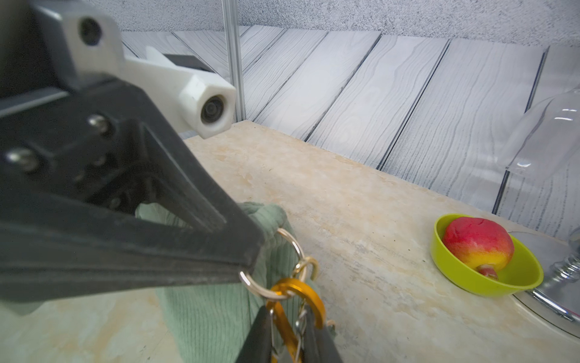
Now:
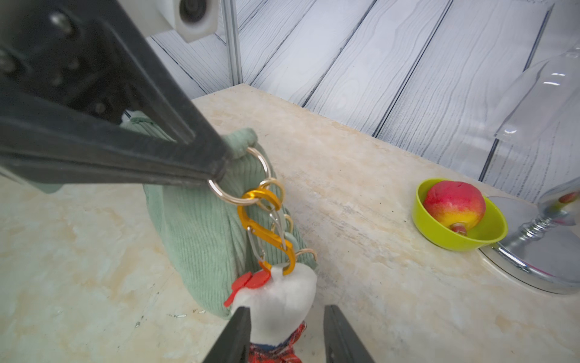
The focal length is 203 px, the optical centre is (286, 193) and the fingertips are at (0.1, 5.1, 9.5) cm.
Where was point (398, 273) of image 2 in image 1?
[426, 326]
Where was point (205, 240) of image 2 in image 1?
[216, 317]
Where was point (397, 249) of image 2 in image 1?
[420, 295]
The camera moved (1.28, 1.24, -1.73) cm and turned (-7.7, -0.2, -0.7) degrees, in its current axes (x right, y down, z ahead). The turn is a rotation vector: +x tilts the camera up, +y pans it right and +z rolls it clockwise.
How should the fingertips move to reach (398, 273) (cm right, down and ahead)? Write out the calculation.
Same point in image 1: (426, 326)
Lens distortion: small, but non-square pixels can throw off triangulation
Depth ≈ 26.0 cm
Right of the camera ≈ 14.3 cm
Down from the camera ≈ 9.6 cm
From the fingertips = (right, down, depth) − fingertips = (14.3, 9.6, 26.0) − (0.1, 5.1, 9.5) = (14.2, 4.5, 16.5) cm
Between the fingers? no
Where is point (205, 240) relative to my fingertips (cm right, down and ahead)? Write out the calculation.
Same point in image 1: (216, 317)
Lens distortion: small, but non-square pixels can throw off triangulation
Depth ≈ 13.1 cm
Right of the camera = (x − centre x) × depth ÷ focal length = (205 − 286) × 13.1 ÷ 203 = -5.2 cm
Down from the camera = (y − centre y) × depth ÷ focal length = (240 − 193) × 13.1 ÷ 203 = 3.0 cm
From the fingertips = (right, down, depth) − fingertips = (-5.2, 3.0, 13.1) − (0.1, 5.1, 9.5) = (-5.3, -2.1, 3.6) cm
Between the fingers? no
